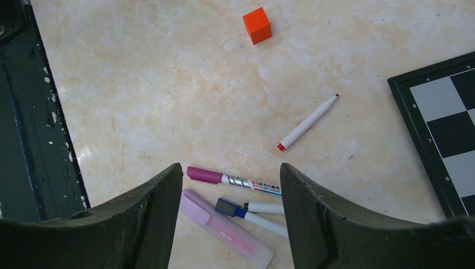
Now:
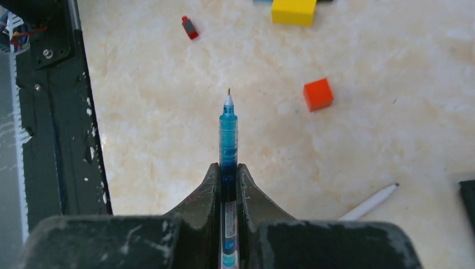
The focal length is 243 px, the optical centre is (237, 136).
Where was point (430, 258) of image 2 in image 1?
[372, 155]
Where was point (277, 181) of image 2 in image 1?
[230, 111]
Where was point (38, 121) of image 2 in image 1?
out of view
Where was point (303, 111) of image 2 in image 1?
[248, 45]
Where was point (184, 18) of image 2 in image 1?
out of view
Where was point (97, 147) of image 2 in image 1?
[59, 111]
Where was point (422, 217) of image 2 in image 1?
[362, 121]
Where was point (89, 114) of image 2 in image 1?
[47, 82]
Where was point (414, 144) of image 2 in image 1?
[349, 58]
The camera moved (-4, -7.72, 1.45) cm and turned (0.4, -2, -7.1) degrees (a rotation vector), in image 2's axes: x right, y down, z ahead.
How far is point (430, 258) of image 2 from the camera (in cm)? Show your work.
Same point in image 1: (372, 155)
Lens distortion: small
Without the rotation = (372, 155) rotated by (-0.4, 2, 7.1) degrees = (380, 175)
Parallax in y = 175 - 258 = -83 px
Pixels from centre = 175 - 136 = 39 px
Depth = (focal length * move down - pixels from centre * move ahead) / parallax = (243 * (-7.72) - 39 * 1.45) / (-83) = (-1875.96 - 56.55) / (-83) = -1932.51 / (-83) = 23.3 cm
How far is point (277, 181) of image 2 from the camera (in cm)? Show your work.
Same point in image 1: (230, 111)
Lens distortion: small
Without the rotation = (230, 111) rotated by (-0.4, 2, 7.1) degrees = (242, 113)
Parallax in y = 113 - 181 = -68 px
Pixels from centre = 113 - 136 = -23 px
Depth = (focal length * move down - pixels from centre * move ahead) / parallax = (243 * (-7.72) - (-23) * 1.45) / (-68) = (-1875.96 - (-33.35)) / (-68) = -1842.61 / (-68) = 27.1 cm
